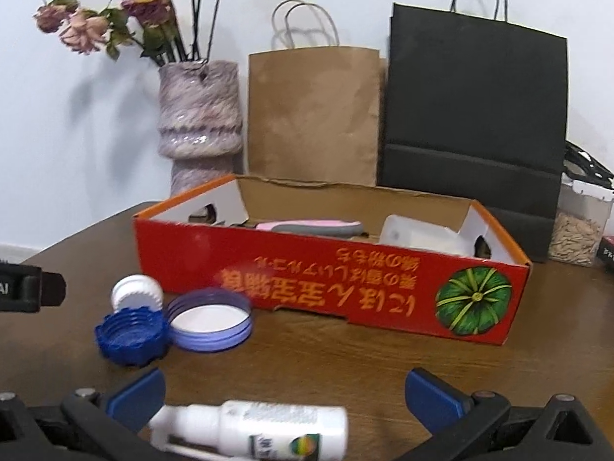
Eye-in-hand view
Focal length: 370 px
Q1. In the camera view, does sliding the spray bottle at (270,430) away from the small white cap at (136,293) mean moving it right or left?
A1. right

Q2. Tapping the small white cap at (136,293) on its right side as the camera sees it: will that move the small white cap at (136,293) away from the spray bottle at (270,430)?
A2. yes

